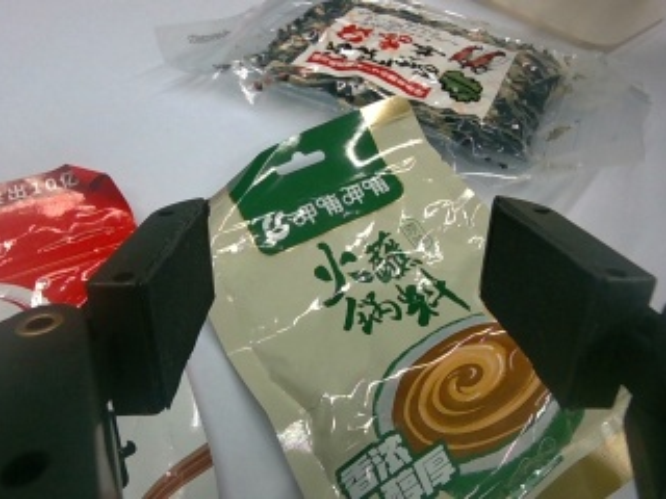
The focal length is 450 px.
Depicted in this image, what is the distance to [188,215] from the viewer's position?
0.10m

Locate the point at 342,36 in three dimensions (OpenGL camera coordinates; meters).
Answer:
(0.006, 0.141, -0.298)

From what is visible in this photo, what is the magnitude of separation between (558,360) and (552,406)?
0.07m

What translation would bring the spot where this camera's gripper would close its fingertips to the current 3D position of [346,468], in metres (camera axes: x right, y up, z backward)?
(0.002, -0.071, -0.029)

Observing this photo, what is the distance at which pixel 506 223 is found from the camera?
99 millimetres

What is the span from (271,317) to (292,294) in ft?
0.04

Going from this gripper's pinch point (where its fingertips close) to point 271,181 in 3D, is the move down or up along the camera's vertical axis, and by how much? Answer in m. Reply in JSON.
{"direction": "up", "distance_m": 0.025}

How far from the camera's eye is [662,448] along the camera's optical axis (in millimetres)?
65

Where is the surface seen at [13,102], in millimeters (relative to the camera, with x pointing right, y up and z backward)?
(-182, 84, -250)

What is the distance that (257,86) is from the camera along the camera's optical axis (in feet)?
0.86

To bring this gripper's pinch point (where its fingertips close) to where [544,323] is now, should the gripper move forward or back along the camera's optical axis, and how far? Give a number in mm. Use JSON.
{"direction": "back", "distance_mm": 20}

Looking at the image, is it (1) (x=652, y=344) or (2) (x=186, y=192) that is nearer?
(1) (x=652, y=344)

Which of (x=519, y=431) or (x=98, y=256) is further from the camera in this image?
(x=98, y=256)

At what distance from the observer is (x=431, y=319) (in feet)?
0.55

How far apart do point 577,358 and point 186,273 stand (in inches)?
2.89

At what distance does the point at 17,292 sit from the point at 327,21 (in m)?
0.25

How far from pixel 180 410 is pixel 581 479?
0.13 meters

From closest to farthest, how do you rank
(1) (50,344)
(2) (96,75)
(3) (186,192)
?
(1) (50,344) < (3) (186,192) < (2) (96,75)

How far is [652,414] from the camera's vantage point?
0.222 feet

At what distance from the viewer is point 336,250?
19.2 cm

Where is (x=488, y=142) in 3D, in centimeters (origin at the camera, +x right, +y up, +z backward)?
(7.9, 5.5, -23.2)

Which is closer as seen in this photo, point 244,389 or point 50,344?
point 50,344

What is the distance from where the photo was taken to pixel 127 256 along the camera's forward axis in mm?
78

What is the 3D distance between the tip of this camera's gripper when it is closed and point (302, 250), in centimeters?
8.3

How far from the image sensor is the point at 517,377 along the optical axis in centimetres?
14.8

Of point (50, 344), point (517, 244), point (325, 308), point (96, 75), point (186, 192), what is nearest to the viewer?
point (50, 344)

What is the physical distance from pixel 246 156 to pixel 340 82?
0.07 meters
